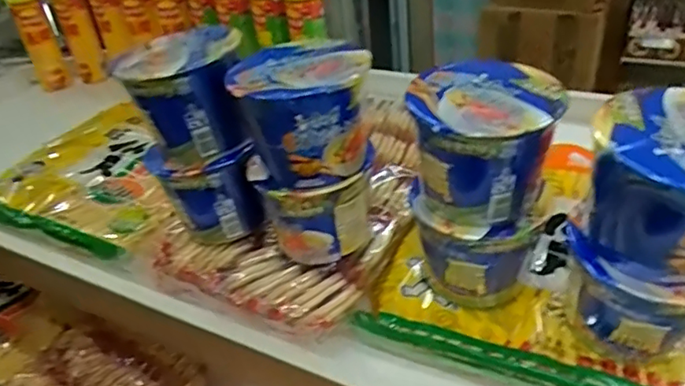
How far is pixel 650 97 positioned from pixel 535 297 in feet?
0.740

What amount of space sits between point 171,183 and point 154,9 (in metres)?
0.730

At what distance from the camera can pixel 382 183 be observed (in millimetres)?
724

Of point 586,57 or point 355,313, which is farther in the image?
point 586,57

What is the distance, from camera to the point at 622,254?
0.456 m

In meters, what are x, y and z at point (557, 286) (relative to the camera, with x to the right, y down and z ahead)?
(0.219, 0.095, 0.584)

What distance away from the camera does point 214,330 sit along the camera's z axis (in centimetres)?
59.9

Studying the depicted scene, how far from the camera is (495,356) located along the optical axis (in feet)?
1.739

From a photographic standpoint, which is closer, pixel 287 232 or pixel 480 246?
pixel 480 246

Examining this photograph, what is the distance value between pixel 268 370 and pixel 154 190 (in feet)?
1.259

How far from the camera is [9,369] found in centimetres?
97.7

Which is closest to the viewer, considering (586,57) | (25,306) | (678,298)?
(678,298)

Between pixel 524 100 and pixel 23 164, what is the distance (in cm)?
94.4

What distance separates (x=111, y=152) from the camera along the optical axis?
40.32 inches

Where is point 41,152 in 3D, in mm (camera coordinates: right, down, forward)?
(-561, -76, 1064)

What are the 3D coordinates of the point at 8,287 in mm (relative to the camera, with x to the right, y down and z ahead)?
(-691, 196, 1181)

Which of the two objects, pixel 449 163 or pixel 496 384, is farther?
pixel 496 384

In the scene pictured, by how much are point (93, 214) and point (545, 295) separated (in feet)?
2.063

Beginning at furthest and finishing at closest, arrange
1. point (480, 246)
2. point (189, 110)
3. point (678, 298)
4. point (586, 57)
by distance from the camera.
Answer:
point (586, 57), point (189, 110), point (480, 246), point (678, 298)

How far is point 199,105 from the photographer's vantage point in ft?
1.883

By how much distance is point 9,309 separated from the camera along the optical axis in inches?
44.30

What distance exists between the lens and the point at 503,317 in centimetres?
56.1

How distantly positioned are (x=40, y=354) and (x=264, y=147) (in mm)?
708
